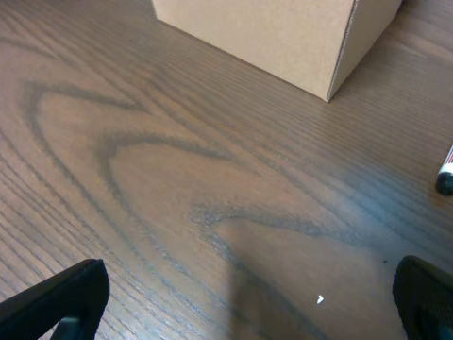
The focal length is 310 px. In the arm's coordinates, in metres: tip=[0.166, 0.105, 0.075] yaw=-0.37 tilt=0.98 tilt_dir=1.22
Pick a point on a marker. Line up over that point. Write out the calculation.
Marker: pixel (452, 178)
Spot straight below the gripper: (252, 313)
Offset right in the image ≈ 0.126 m
Offset up in the image ≈ 0.076 m
Image right, in the arm's axes = (cos(yaw), sin(yaw)) = (cos(-0.37), sin(-0.37)) = (0.932, -0.362)
Image up, in the arm's axes = (-sin(yaw), cos(yaw)) = (0.362, 0.932)
Move = offset right · image right + offset up · image up = 0.126 · (0.932, -0.362) + 0.076 · (0.362, 0.932) = (0.145, 0.025) m
Goal = tip + move = (0.166, 0.105) + (0.145, 0.025) = (0.311, 0.130) m
Length of the move = √(0.145² + 0.025²) = 0.147 m
Lined up before moving (within 0.02 m)? 0.147 ≥ 0.02, so no
